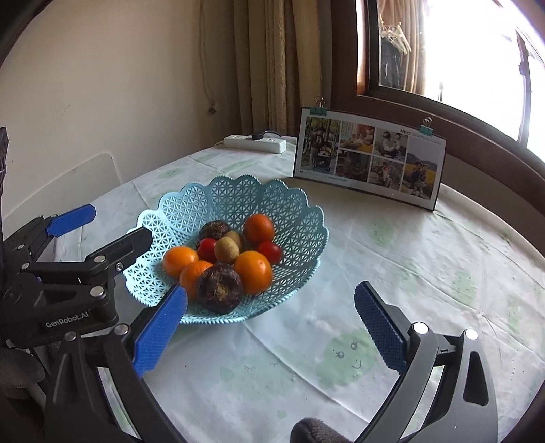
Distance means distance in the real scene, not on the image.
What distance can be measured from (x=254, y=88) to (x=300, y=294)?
2.819 ft

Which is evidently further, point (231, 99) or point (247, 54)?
point (231, 99)

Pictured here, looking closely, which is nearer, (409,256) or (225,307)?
(225,307)

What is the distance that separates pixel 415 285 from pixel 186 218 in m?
0.304

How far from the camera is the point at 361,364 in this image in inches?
5.39

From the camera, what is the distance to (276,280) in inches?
7.87

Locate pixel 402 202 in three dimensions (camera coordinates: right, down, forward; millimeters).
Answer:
(244, -43, 334)

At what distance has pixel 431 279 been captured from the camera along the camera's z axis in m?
0.198

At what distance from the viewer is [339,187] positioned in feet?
1.229

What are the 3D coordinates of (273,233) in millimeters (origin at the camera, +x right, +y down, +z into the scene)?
(2, 9, 235)

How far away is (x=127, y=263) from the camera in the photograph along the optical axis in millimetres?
103

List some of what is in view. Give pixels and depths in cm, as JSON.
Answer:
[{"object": "tablecloth", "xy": [392, 245], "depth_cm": 25.0}]

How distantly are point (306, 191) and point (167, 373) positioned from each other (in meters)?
0.337

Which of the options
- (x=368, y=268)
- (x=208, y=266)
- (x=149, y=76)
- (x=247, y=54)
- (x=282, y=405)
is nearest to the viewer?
(x=282, y=405)

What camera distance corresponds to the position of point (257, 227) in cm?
23.1

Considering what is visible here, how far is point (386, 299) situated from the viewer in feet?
0.610

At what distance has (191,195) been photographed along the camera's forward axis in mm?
274

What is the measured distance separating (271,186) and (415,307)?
9.14 inches
